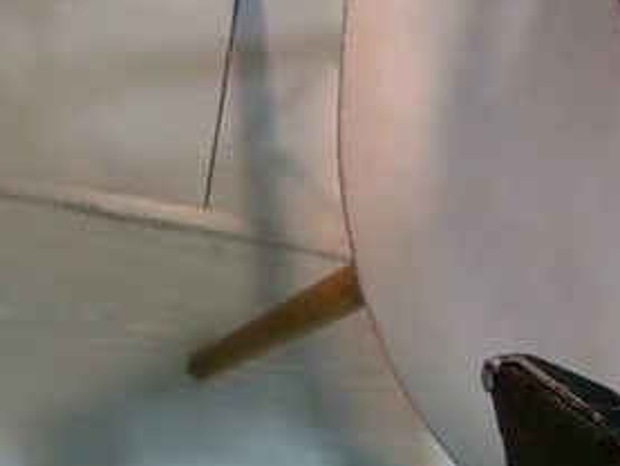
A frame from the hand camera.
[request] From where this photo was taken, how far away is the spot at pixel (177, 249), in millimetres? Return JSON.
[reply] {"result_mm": 693}
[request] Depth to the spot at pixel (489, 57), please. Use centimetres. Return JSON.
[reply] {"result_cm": 33}
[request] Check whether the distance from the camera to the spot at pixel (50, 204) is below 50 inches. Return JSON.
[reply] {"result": true}
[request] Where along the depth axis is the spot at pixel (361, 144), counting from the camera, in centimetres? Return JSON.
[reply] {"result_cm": 31}
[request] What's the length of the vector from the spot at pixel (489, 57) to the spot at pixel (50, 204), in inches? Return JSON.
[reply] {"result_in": 17}
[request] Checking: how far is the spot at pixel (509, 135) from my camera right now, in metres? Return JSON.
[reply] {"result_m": 0.33}
